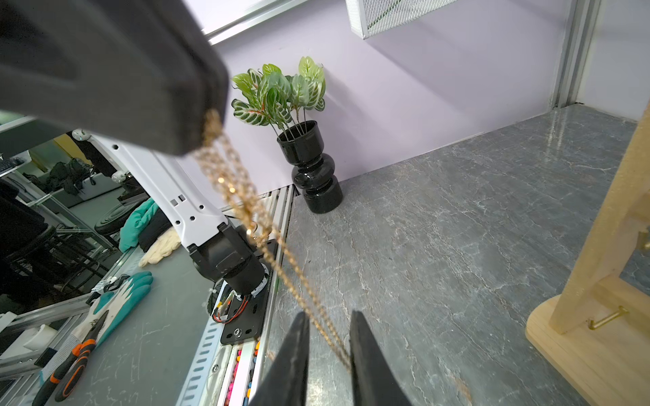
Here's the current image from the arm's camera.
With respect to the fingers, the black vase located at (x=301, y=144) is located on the left.
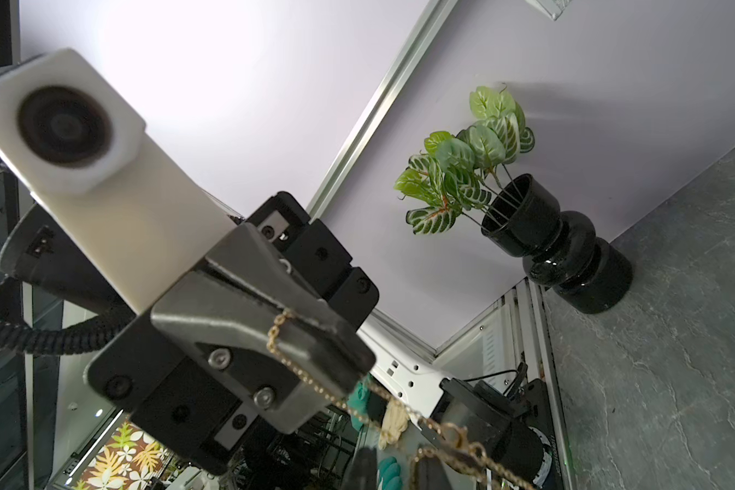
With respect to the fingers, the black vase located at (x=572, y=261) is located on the right.
